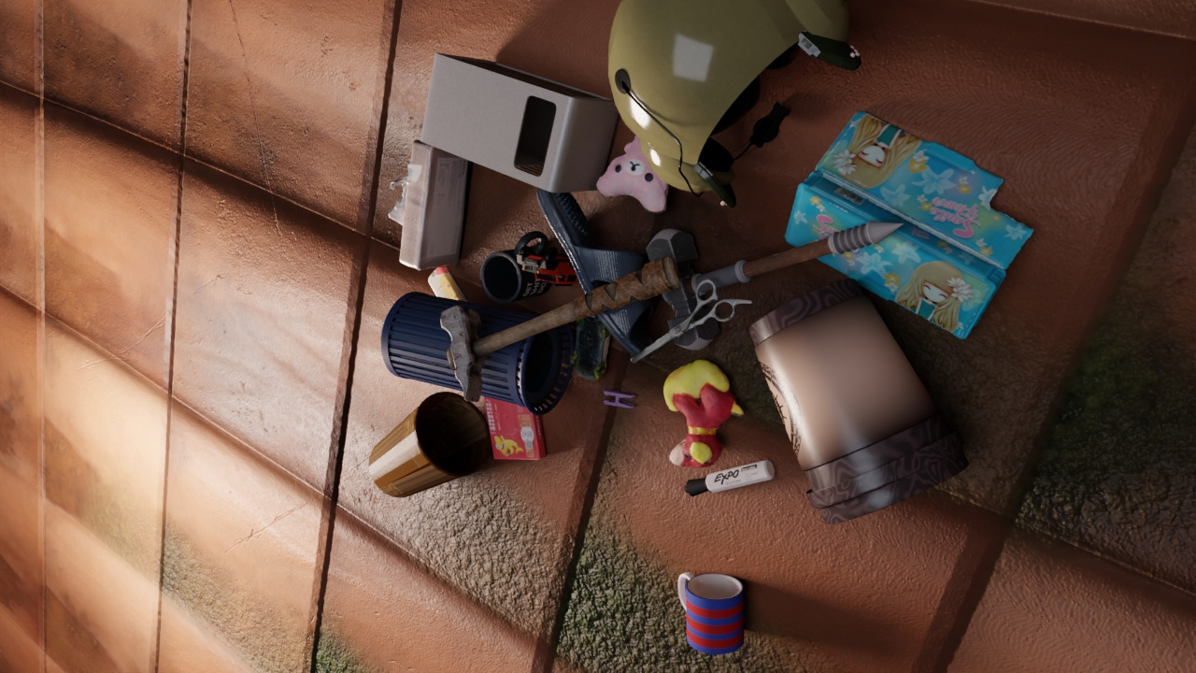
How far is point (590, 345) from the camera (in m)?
1.151
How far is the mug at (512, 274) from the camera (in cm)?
118.0
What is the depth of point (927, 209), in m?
0.864
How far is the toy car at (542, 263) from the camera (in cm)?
114.1
